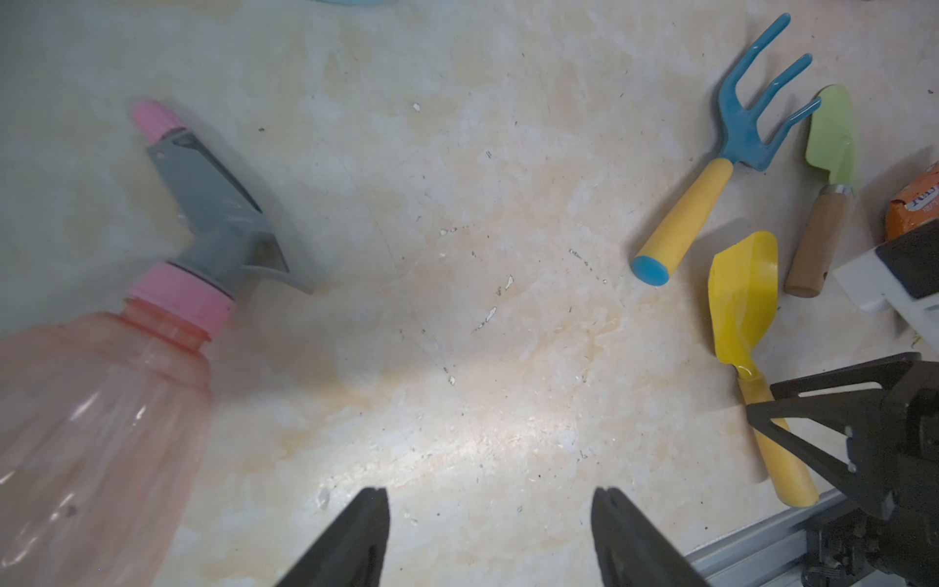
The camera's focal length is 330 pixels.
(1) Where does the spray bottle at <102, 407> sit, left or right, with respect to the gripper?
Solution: Left
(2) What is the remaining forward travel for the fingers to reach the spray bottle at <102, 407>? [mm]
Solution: Approximately 21 millimetres
